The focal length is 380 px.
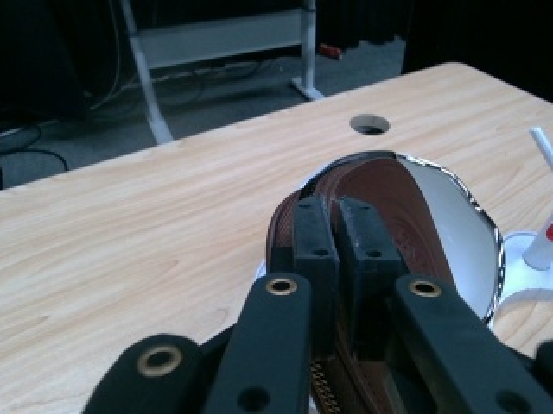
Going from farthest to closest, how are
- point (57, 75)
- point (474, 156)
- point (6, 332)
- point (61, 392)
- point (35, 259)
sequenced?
point (57, 75) → point (474, 156) → point (35, 259) → point (6, 332) → point (61, 392)

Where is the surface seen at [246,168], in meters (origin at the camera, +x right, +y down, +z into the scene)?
(-0.032, -0.042, 0.404)

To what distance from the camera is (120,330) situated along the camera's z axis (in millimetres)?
271

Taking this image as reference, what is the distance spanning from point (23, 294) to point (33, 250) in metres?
0.045

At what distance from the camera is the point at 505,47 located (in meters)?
1.025

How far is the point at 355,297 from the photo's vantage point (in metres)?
0.079

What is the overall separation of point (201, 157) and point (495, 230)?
0.995 ft

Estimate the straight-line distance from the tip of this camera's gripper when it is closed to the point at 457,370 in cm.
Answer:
6.5

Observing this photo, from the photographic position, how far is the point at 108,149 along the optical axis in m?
1.608

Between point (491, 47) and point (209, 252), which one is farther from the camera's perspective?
point (491, 47)

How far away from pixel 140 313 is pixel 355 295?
0.241m

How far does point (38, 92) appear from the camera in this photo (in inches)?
57.19

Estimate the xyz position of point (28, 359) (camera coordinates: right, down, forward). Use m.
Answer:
(-0.166, 0.103, 0.257)

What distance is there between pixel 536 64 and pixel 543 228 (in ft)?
3.102

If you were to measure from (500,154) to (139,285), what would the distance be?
0.399 meters

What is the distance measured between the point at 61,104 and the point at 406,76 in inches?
53.10

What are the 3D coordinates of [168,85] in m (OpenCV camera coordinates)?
(-0.574, -0.651, 2.030)

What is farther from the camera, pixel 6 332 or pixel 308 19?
pixel 308 19

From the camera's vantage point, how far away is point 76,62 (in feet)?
5.446

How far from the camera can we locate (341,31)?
221.9cm

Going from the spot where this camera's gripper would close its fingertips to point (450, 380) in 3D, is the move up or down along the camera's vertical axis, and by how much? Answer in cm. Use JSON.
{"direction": "down", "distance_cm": 1.6}

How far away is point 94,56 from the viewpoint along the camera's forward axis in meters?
1.653

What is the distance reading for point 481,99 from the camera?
51.0cm

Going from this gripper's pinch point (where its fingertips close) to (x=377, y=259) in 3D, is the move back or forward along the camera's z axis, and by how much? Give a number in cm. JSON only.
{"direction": "back", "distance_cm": 3.6}

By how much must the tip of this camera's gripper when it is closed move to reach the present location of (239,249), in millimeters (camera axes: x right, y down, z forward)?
(-46, 29, 210)

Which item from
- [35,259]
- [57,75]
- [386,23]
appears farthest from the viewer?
[386,23]

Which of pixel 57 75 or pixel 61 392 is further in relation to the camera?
pixel 57 75
